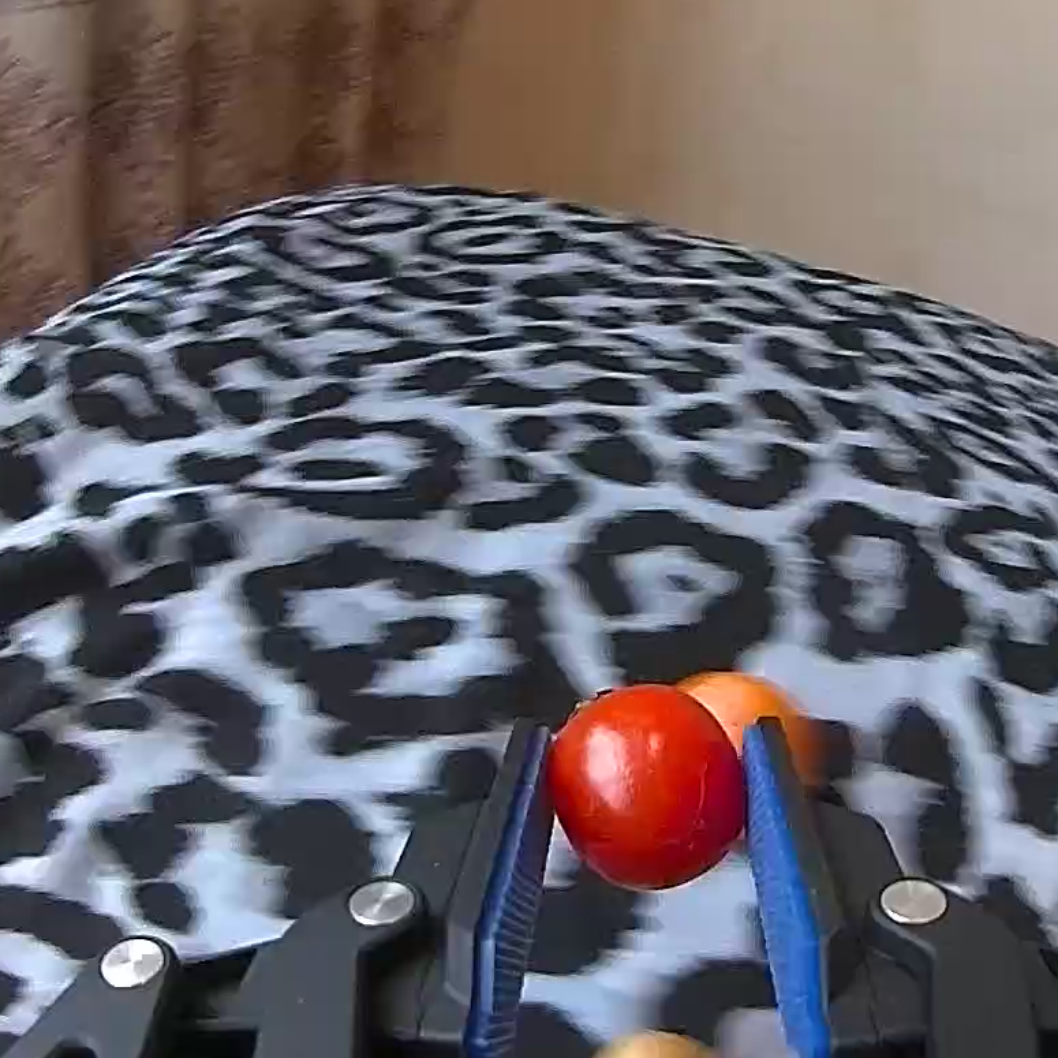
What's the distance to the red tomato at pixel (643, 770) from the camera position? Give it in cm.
Roughly 11.1 cm

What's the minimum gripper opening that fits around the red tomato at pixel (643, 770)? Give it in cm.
Roughly 2.6 cm

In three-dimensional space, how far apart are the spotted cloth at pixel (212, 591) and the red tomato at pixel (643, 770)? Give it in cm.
Roughly 16.0 cm

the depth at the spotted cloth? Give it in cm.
Roughly 21.4 cm

